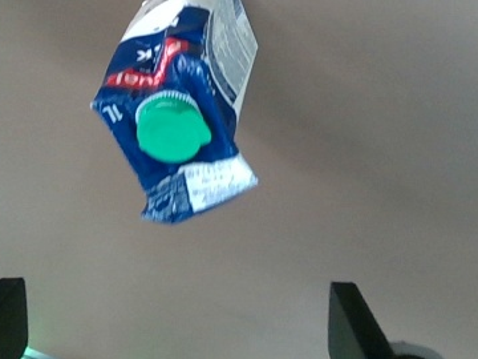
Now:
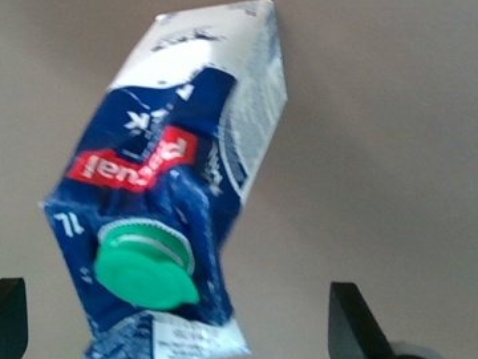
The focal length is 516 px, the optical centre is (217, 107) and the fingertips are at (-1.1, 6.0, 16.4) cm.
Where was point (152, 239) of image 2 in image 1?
[172, 103]
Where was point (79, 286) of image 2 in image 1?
[129, 158]
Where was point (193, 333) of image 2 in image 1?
[215, 175]
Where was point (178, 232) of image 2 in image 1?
[188, 96]
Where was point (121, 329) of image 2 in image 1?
[164, 186]
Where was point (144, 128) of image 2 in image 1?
[150, 57]
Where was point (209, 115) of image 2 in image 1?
[194, 30]
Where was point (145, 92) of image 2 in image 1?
[145, 38]
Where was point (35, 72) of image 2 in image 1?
[52, 73]
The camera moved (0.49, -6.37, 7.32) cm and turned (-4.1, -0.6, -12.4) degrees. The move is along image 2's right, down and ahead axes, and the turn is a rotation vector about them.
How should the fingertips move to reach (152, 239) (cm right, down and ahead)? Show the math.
Same point in image 1: (172, 103)
Lens distortion: small
Without the rotation = (172, 103) rotated by (4.1, 0.6, 12.4) degrees = (183, 57)
Parallax in y = 57 - 239 = -182 px
Pixels from centre = 57 - 107 = -50 px
Depth = (focal length * move down - pixels from centre * move ahead) / parallax = (516 * (-6.37) - (-50) * 7.32) / (-182) = (-3286.92 - (-366)) / (-182) = -2920.92 / (-182) = 16.0 cm
Right of the camera = (x - centre x) * depth / focal length = (152 - 217) * 16.0 / 516 = -2.0 cm
Down from the camera = (y - centre y) * depth / focal length = (239 - 107) * 16.0 / 516 = 4.1 cm
Offset = (right, down, depth) - fingertips = (-2.0, 4.1, 16.0) - (-1.1, 6.0, 16.4) = (-0.9, -1.9, -0.4) cm
Would closing now pinch that exact spot? no
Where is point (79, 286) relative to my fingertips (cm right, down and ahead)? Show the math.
Same point in image 1: (129, 158)
Lens distortion: small
Without the rotation = (129, 158) rotated by (4.1, 0.6, 12.4) degrees = (130, 102)
Parallax in y = 102 - 286 = -184 px
Pixels from centre = 102 - 107 = -5 px
Depth = (focal length * move down - pixels from centre * move ahead) / parallax = (516 * (-6.37) - (-5) * 7.32) / (-184) = (-3286.92 - (-36.6)) / (-184) = -3250.32 / (-184) = 17.7 cm
Right of the camera = (x - centre x) * depth / focal length = (79 - 217) * 17.7 / 516 = -4.7 cm
Down from the camera = (y - centre y) * depth / focal length = (286 - 107) * 17.7 / 516 = 6.1 cm
Offset = (right, down, depth) - fingertips = (-4.7, 6.1, 17.7) - (-1.1, 6.0, 16.4) = (-3.6, 0.1, 1.3) cm
Would closing now pinch that exact spot? maybe
